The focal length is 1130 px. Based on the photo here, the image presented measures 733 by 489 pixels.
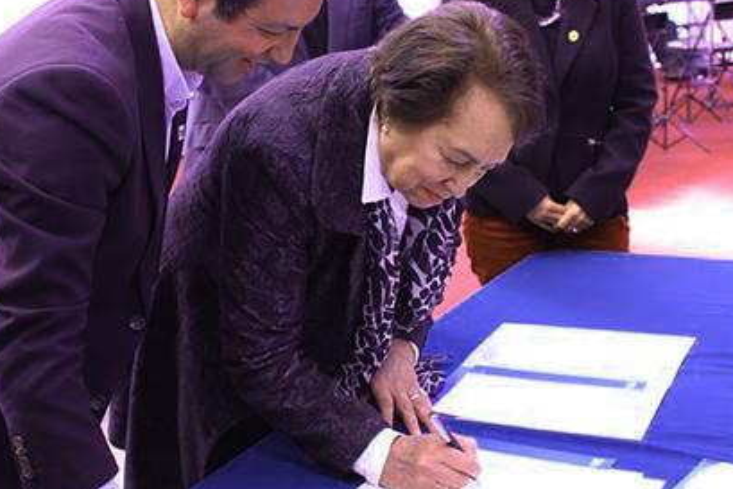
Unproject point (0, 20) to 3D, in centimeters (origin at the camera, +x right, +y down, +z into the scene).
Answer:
(-184, -113, 557)

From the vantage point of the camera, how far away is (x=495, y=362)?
5.60ft

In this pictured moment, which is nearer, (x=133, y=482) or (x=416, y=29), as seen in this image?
(x=416, y=29)

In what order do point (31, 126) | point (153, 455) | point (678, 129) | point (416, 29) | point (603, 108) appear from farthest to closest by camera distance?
point (678, 129) > point (603, 108) > point (153, 455) > point (416, 29) > point (31, 126)

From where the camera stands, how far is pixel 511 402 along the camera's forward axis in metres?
1.55

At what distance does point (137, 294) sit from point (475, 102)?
444 mm

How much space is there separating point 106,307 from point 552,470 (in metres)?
0.55

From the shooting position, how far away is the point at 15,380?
103cm

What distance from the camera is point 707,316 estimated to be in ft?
6.24

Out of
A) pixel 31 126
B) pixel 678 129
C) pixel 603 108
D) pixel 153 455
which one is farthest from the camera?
pixel 678 129

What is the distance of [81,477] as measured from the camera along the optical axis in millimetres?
1055

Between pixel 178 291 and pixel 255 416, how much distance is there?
0.20 meters

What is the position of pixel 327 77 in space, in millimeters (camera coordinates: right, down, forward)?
(-50, -210, 1421)

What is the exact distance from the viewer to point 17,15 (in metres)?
5.64

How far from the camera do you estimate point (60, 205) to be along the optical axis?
101cm

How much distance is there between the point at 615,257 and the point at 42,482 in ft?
4.90

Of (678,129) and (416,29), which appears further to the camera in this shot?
(678,129)

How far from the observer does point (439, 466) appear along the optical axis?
4.18 feet

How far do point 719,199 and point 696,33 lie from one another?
5.40 meters

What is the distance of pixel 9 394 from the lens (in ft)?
3.39

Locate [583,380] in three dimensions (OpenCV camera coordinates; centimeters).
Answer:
(31, 19, 162)

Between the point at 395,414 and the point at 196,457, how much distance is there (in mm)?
277

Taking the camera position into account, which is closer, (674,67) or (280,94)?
(280,94)
